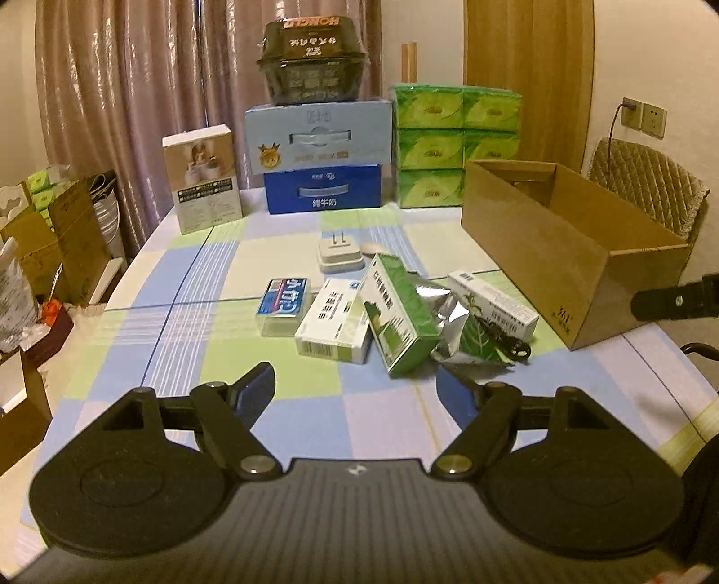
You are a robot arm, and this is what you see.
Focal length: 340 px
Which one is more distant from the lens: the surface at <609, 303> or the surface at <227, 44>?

The surface at <227, 44>

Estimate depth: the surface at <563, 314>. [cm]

33.5 cm

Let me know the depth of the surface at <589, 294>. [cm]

28.7 cm

